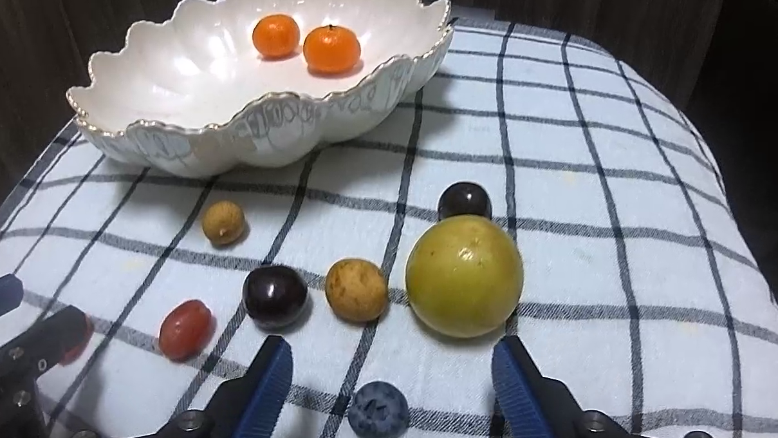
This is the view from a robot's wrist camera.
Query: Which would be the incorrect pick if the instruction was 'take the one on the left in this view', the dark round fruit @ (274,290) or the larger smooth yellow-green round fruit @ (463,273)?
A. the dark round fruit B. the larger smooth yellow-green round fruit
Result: B.
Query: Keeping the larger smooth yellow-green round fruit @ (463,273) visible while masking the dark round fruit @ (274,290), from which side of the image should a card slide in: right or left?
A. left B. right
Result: A.
